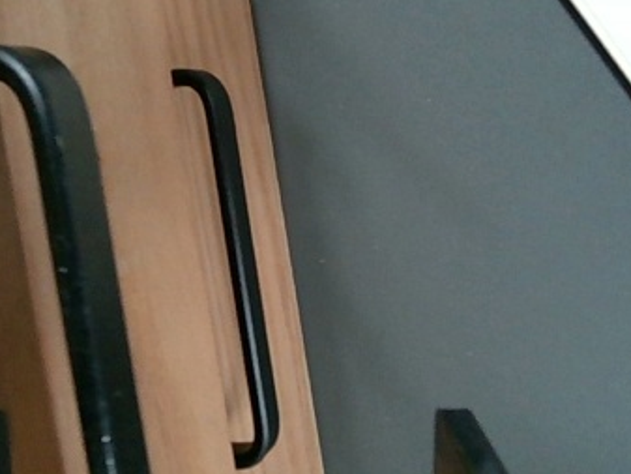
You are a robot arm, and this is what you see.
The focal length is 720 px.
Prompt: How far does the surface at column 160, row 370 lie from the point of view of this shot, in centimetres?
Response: 22.7 centimetres

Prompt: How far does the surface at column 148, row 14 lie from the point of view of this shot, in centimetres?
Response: 23.4 centimetres

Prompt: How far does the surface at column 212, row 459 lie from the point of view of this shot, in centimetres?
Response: 25.2 centimetres

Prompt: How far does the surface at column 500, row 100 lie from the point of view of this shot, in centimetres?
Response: 37.4 centimetres

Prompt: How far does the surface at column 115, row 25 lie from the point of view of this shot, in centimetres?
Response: 21.5 centimetres

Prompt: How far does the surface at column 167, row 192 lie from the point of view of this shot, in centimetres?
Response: 23.7 centimetres

